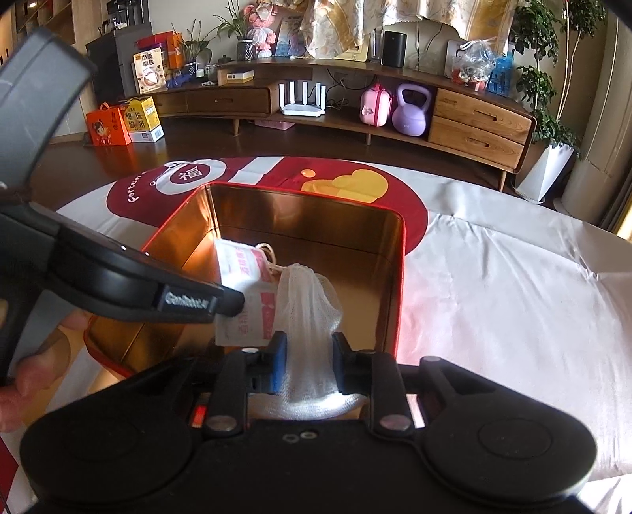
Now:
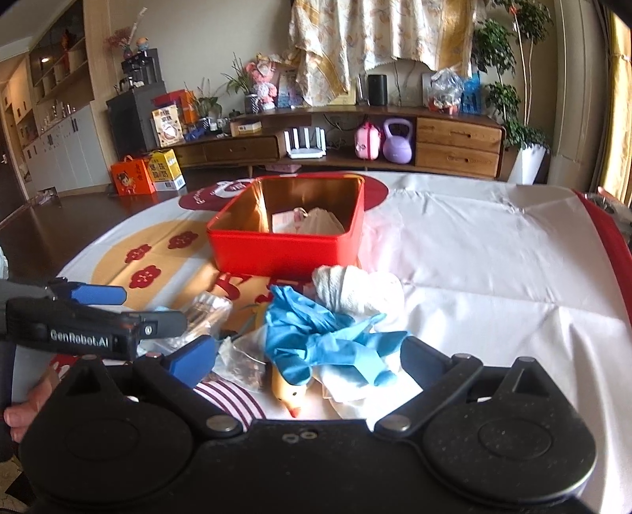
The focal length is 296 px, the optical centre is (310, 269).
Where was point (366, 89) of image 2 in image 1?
[380, 47]
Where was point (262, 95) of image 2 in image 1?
[259, 42]
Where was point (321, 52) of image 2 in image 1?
[333, 0]
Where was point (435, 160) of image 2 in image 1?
[451, 139]
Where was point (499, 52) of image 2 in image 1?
[542, 36]
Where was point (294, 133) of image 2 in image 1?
[290, 86]
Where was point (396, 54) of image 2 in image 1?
[422, 13]
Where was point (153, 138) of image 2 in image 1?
[132, 84]
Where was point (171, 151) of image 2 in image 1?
[150, 99]
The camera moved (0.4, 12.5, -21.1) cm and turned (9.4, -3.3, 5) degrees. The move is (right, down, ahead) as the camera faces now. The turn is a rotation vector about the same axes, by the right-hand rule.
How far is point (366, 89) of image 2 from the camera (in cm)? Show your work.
Match in image 1: (380, 47)
Lens distortion: too large to triangulate
Depth ≈ 159.2 cm
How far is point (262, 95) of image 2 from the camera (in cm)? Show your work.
Match in image 1: (259, 42)
Lens distortion: too large to triangulate
Depth ≈ 174.2 cm
